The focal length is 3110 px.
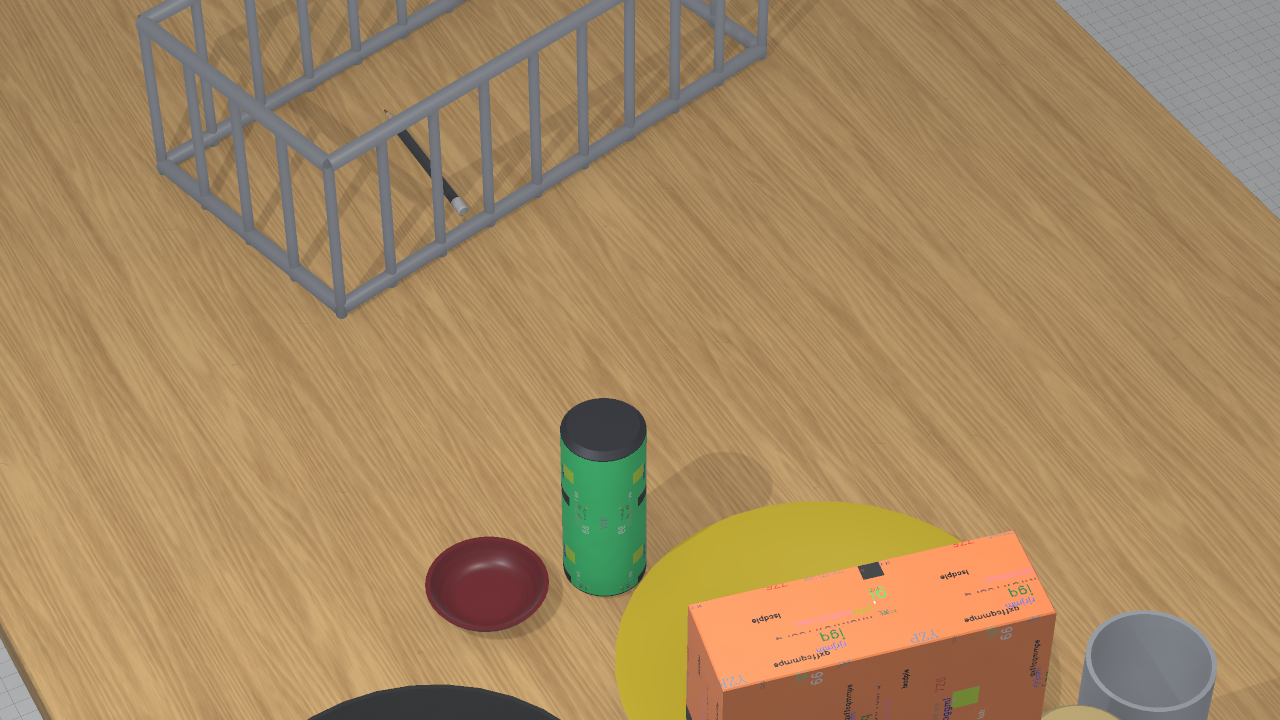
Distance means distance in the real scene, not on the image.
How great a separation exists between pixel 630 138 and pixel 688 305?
0.582 feet

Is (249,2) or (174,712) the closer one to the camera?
(174,712)

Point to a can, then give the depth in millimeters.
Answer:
[604, 496], 1904 millimeters

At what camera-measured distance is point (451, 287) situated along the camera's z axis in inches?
85.64

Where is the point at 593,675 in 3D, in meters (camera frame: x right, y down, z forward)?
(-0.029, 0.196, 1.931)

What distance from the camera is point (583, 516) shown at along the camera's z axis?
1.922 metres

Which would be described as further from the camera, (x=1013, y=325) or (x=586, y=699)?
(x=1013, y=325)

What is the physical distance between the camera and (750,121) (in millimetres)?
2300

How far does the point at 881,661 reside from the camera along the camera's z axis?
5.187ft

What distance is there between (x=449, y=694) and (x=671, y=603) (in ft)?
0.551

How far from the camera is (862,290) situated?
7.131 ft

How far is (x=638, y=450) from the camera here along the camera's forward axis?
6.203 feet

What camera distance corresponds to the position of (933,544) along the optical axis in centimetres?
198.9

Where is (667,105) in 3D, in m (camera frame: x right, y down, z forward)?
(0.020, -0.187, 2.294)

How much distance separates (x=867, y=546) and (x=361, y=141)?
42.9 centimetres

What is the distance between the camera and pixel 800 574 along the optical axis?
1.983m

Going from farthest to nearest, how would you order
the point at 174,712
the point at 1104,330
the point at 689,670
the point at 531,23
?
the point at 531,23 → the point at 1104,330 → the point at 174,712 → the point at 689,670

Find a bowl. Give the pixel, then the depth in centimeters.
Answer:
(487,584), 197.8 centimeters

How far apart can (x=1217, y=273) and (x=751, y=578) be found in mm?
442
